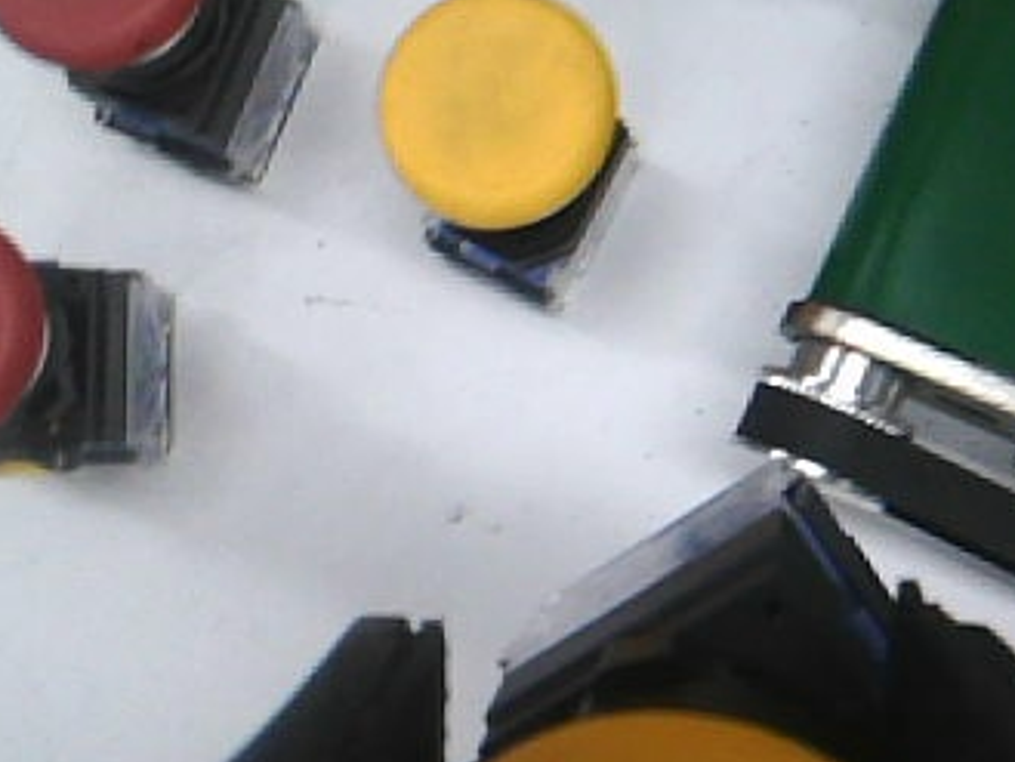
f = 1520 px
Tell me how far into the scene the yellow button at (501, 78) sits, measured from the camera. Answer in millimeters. 240
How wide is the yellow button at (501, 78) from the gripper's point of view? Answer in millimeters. 38
